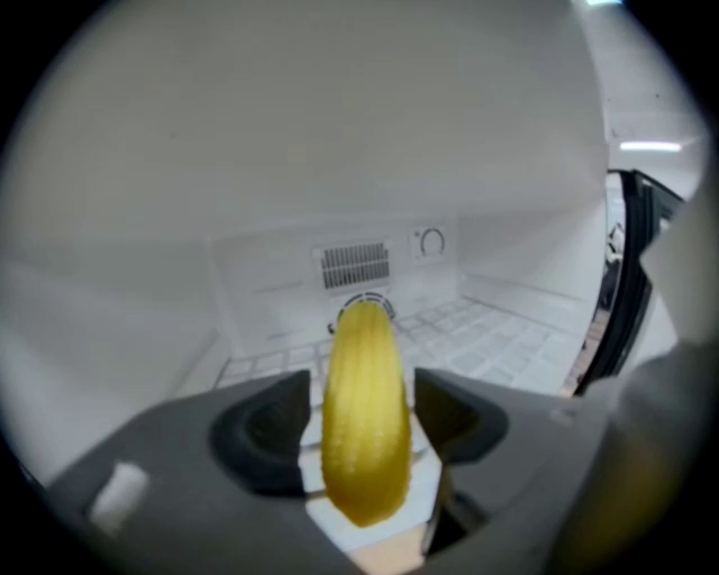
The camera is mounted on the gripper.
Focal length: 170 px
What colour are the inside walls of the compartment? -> White
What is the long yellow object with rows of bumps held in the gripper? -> It is an ear of corn.
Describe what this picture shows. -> A gripper holds a yellow ear of corn inside a white, empty-looking fridge or freezer compartment with a vent and a dial on its back wall.
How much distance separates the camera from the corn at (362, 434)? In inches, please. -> 2.5in
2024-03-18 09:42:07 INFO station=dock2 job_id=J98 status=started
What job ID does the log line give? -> J98
